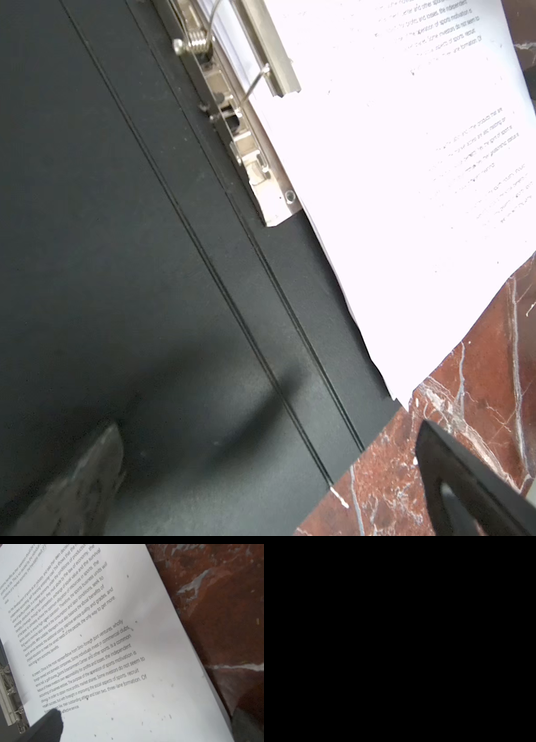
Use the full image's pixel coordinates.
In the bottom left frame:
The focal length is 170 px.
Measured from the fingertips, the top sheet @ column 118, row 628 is 6cm away.
